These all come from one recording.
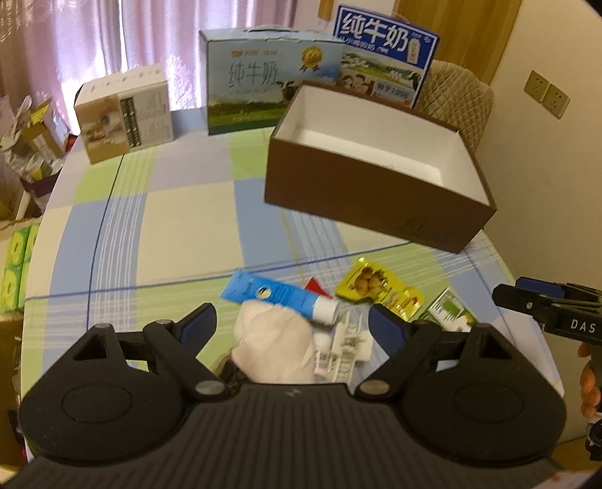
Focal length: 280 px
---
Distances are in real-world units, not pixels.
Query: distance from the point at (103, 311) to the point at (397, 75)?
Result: ~69.9 centimeters
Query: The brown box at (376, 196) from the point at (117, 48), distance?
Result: ~137.2 centimeters
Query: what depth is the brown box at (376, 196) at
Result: ~37.1 centimeters
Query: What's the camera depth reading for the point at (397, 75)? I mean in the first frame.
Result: ~52.2 centimeters
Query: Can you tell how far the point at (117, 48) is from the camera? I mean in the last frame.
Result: ~89.5 centimeters
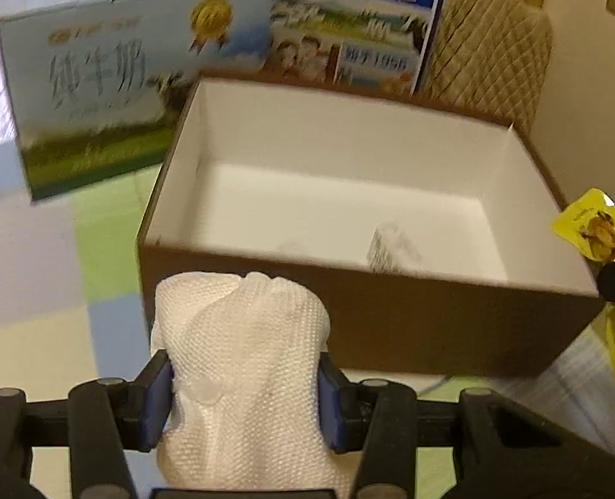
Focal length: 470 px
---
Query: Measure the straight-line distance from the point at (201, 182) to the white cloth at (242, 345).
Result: ~38.4 centimeters
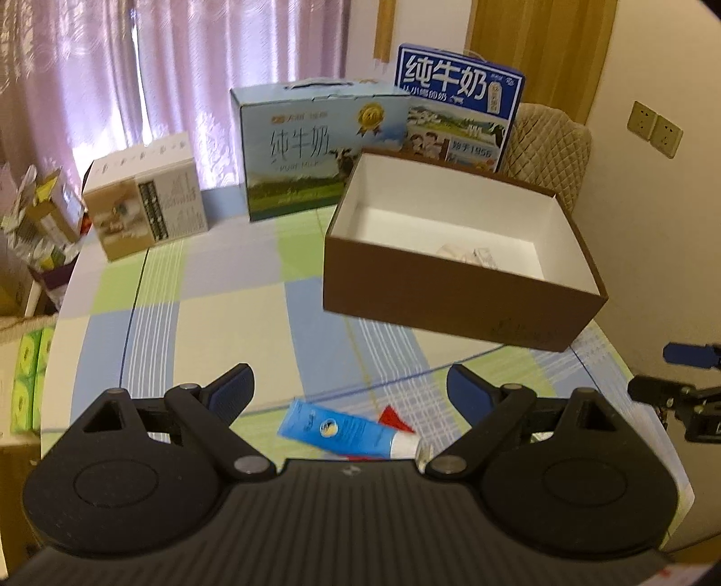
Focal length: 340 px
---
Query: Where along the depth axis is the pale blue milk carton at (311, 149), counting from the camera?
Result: ~48.2 centimeters
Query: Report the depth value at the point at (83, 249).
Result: ~45.4 centimeters
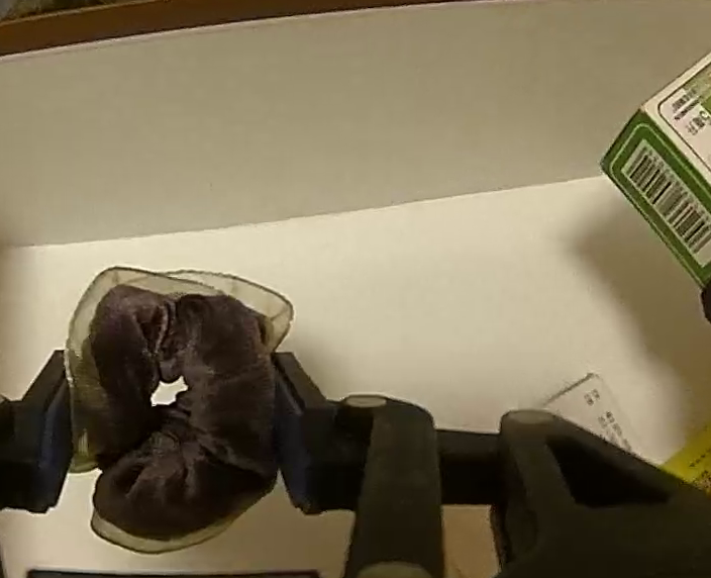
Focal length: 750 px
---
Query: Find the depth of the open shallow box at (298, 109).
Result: ~25.0 centimeters
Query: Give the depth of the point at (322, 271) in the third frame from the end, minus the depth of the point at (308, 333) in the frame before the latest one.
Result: -12.2 centimeters
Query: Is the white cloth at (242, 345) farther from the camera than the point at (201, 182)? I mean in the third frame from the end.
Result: no
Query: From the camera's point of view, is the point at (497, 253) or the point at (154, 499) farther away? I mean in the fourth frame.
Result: the point at (497, 253)
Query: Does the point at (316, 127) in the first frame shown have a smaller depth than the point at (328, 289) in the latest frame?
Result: no
